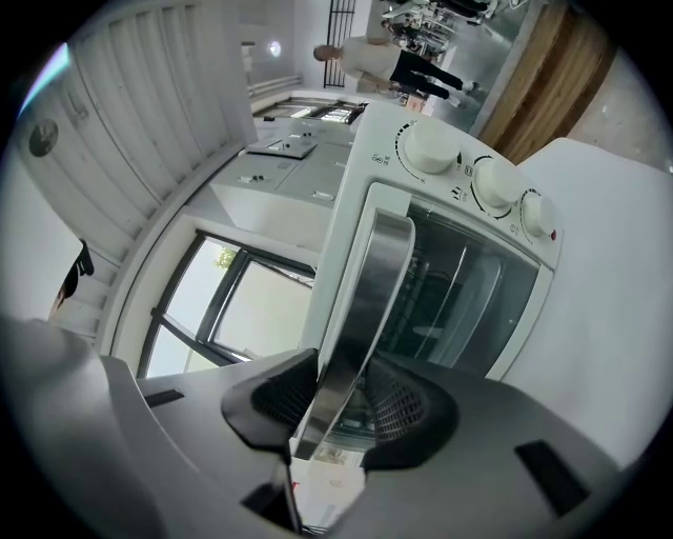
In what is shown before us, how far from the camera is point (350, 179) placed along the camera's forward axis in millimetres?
111

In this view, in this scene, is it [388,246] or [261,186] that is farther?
[261,186]

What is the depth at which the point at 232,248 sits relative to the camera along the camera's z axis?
1330mm

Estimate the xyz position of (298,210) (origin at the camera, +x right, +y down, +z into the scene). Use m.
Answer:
(-0.202, -0.286, 0.727)

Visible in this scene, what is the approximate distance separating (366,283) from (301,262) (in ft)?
4.07

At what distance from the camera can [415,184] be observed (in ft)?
0.35

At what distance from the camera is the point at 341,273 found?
4.77 inches

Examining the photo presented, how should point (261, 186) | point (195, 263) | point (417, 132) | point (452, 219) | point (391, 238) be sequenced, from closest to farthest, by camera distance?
point (391, 238) < point (417, 132) < point (452, 219) < point (261, 186) < point (195, 263)

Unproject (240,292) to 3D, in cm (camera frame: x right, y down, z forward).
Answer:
(-86.4, 19.9, 123.9)

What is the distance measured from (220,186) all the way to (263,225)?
13.59 inches

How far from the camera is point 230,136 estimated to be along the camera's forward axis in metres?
1.47

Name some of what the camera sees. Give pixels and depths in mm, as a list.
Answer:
- brushed-metal bar handle (367, 305): 75 mm

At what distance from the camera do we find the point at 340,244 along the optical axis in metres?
0.12

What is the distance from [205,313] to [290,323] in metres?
0.73

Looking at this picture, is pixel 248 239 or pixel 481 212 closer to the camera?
pixel 481 212

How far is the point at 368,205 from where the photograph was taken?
121mm

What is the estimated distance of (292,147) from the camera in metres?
0.83

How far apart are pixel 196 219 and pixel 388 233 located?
1760 mm
